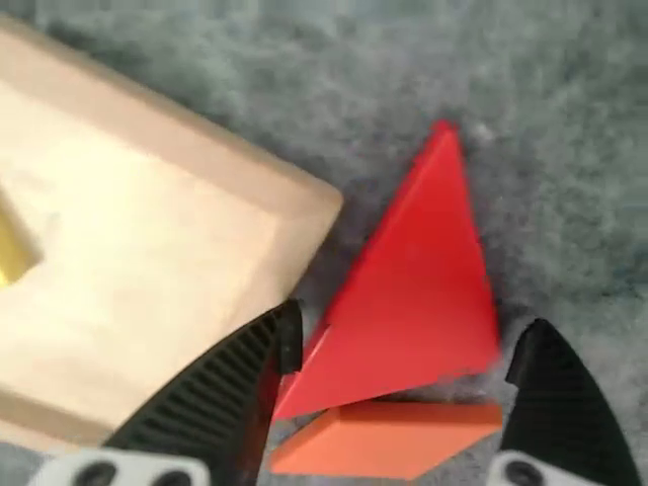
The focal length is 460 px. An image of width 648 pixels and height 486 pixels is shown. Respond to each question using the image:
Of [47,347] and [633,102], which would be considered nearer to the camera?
[633,102]

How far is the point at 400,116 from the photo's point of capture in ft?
0.336

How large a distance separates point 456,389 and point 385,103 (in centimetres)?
8.9

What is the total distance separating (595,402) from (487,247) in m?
0.043

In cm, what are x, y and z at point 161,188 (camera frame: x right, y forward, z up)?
(-3.8, 11.2, 1.2)

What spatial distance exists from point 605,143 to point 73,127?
0.394ft

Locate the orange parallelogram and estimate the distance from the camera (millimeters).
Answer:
[390, 446], 141 millimeters

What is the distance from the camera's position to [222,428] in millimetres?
83

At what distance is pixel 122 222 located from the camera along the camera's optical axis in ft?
0.382

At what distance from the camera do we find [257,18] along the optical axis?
9.4 centimetres

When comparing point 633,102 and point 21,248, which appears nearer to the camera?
point 633,102

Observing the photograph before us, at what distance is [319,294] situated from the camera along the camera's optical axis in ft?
0.414

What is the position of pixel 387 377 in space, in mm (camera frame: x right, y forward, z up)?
(19, 130, -39)

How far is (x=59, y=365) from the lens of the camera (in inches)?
5.52

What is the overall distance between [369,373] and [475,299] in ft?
0.118

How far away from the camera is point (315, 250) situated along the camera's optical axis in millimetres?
109

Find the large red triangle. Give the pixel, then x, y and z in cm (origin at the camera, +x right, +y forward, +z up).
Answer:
(420,285), at (2.5, 11.4, -1.2)

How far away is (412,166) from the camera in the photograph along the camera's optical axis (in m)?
0.107
